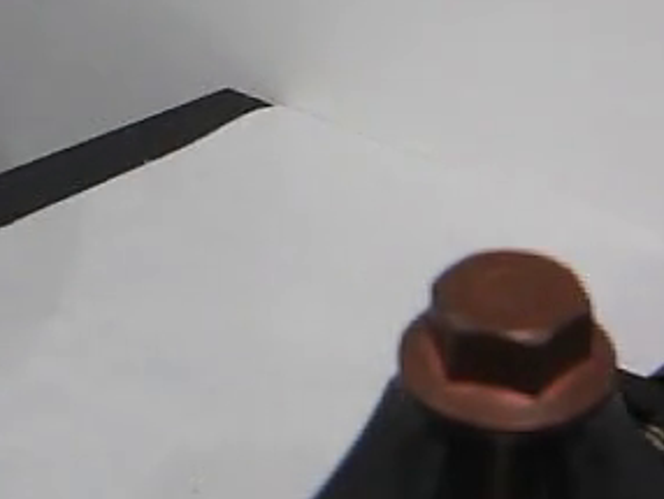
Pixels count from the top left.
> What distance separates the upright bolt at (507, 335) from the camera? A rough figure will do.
10 cm
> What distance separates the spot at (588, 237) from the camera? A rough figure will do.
79 cm
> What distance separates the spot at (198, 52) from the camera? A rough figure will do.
95 cm
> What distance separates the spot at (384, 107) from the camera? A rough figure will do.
88 cm
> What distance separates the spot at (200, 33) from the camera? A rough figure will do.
94 cm
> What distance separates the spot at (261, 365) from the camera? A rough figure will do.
61 cm
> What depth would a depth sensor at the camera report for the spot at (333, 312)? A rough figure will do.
66 cm
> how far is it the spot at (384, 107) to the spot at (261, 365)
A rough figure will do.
33 cm
